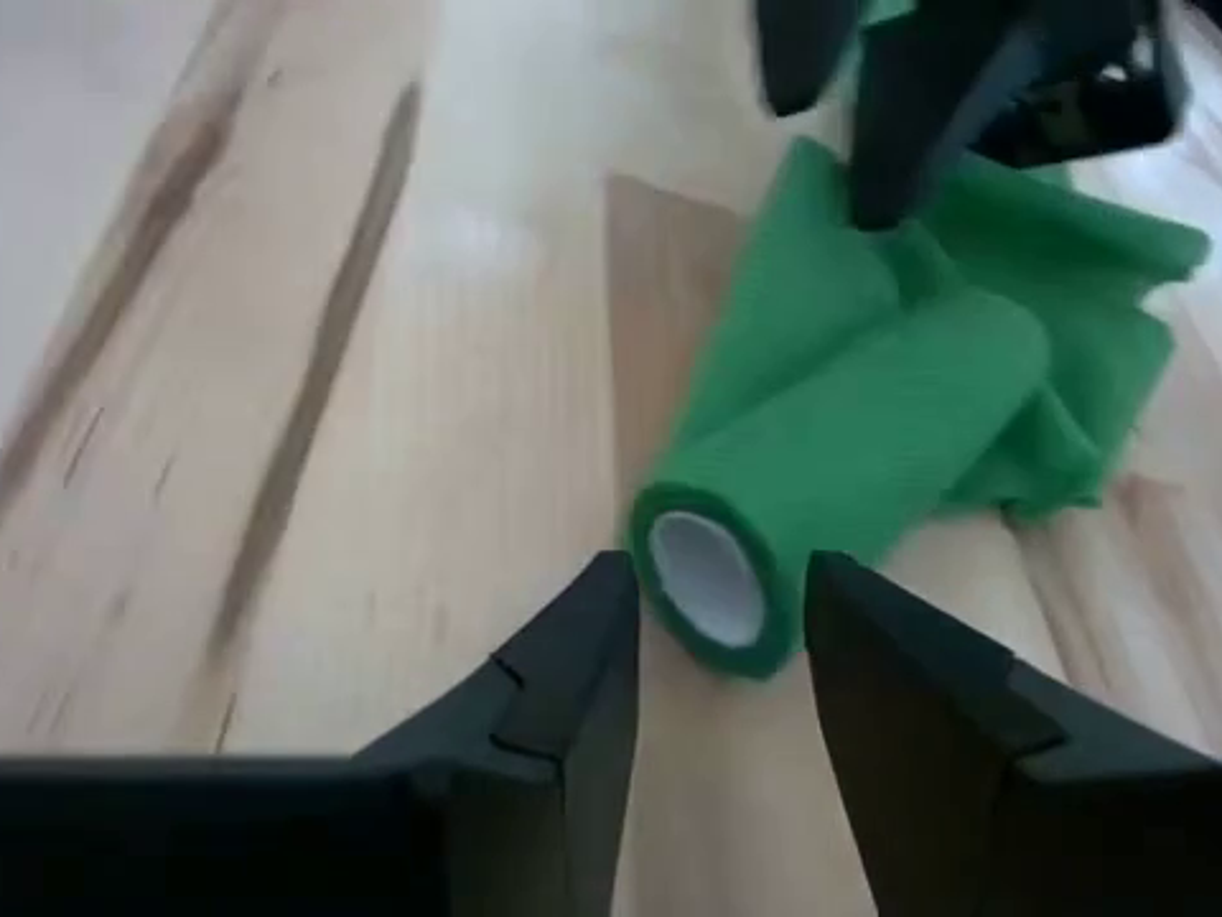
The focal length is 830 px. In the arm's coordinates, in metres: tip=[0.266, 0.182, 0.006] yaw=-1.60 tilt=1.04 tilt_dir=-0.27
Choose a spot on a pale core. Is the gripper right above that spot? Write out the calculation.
Pale core: pixel (709, 584)
Where the gripper would land: (660, 661)
Error right in the picture ≈ 0.004 m
Error up in the picture ≈ 0.008 m
Picture right, in the arm's axes = (cos(yaw), sin(yaw)) = (cos(-1.60), sin(-1.60)) = (-0.029, -1.000)
Picture up, in the arm's axes = (-sin(yaw), cos(yaw)) = (1.000, -0.029)
Move = error right × picture right + error up × picture up = 0.004 × (-0.029, -1.000) + 0.008 × (1.000, -0.029) = (0.008, -0.004) m
Target = tip + move = (0.266, 0.182) + (0.008, -0.004) = (0.274, 0.178) m
Distance to move = √(0.008² + (-0.004)²) = 0.009 m
Lined up (within 0.02 m)? 0.009 < 0.02, so yes
